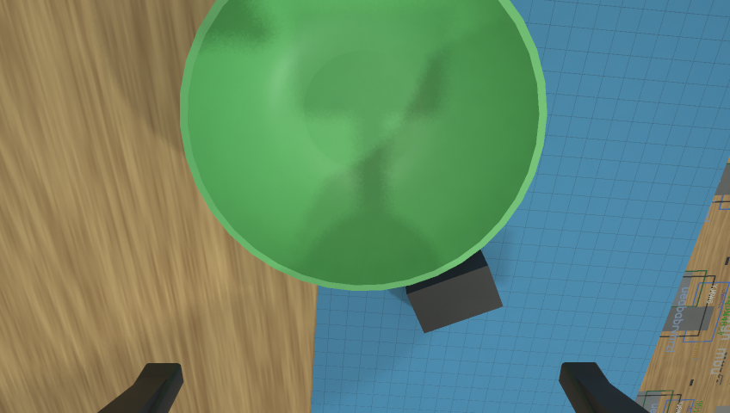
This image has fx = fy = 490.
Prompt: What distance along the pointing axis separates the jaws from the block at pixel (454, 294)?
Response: 10.4 centimeters

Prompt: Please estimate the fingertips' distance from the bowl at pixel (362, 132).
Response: 12.5 centimeters

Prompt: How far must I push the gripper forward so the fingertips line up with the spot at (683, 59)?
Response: 12.1 centimeters

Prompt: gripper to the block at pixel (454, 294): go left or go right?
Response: right

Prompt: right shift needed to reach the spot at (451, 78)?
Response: yes

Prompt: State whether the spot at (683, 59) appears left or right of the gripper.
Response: right

